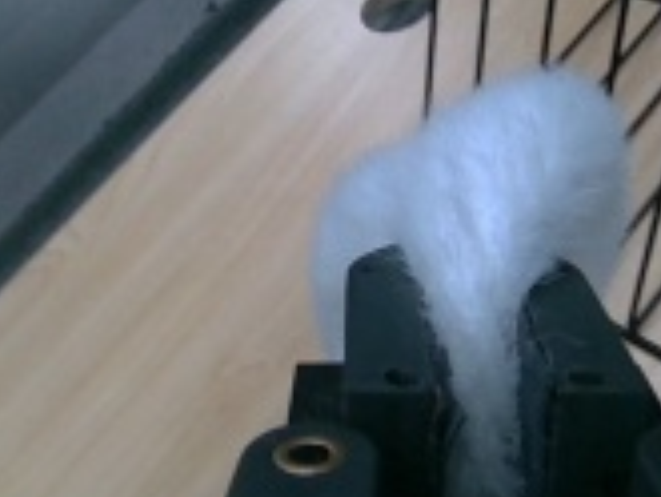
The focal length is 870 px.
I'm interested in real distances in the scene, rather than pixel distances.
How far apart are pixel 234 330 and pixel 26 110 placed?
1.370 m

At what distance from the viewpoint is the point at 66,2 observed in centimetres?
183.9

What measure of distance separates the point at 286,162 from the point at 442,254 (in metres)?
0.407

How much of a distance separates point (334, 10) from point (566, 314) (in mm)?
508

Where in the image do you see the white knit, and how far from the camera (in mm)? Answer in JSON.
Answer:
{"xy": [502, 214], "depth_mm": 112}

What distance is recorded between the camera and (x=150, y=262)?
505 mm

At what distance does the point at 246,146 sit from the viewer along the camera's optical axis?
530mm

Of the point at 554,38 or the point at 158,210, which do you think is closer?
the point at 554,38

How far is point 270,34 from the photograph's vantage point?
0.584m

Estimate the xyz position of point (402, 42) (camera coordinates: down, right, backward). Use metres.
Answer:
(-0.126, 0.045, -0.533)

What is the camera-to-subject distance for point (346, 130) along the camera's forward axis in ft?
1.667

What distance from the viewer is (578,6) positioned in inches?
19.62

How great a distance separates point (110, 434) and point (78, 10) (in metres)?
1.537

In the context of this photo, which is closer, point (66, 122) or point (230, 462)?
point (230, 462)

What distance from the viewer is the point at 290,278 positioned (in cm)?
46.2

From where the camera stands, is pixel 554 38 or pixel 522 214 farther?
pixel 554 38

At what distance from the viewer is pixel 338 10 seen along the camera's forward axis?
22.46 inches

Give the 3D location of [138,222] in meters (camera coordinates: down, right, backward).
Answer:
(-0.015, -0.115, -0.527)
